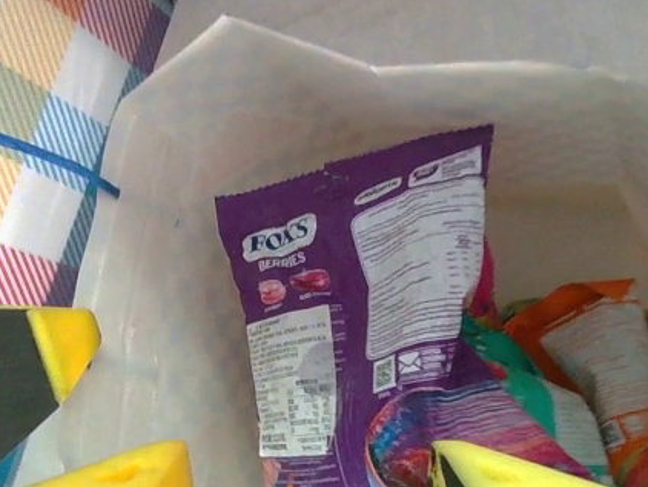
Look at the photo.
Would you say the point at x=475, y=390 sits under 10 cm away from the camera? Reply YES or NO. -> NO
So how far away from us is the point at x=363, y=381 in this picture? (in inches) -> about 8.8 in
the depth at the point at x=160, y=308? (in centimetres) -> about 28.6 cm
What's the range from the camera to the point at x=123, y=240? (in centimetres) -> about 26.6 cm
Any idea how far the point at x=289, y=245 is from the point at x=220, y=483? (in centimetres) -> about 13.2 cm
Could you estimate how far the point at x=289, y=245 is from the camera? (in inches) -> about 10.7 in
